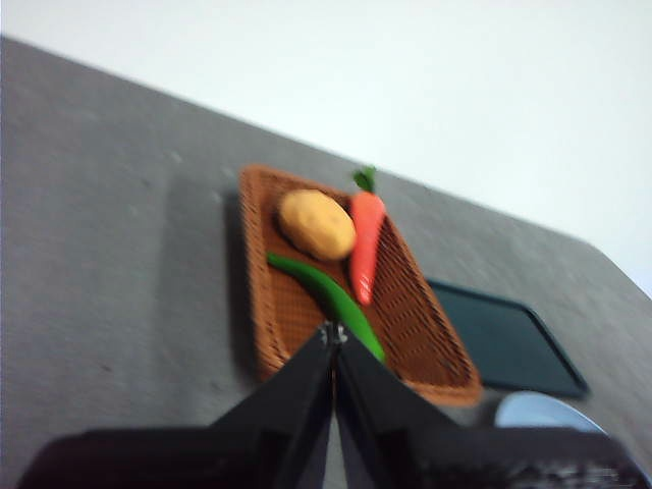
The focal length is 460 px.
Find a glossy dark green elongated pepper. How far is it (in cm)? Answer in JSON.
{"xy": [328, 292], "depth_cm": 43.4}
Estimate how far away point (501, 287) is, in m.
0.703
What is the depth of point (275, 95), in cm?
74.8
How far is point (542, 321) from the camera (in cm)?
65.9
